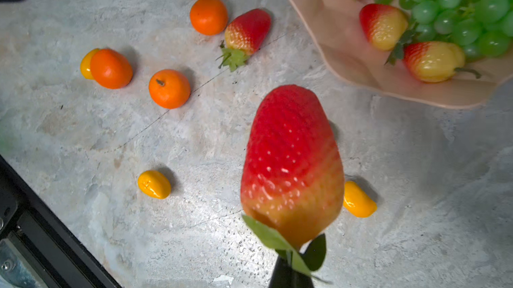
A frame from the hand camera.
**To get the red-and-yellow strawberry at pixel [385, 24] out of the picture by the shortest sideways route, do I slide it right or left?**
right

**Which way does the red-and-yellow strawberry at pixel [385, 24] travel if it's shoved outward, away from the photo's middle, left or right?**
right

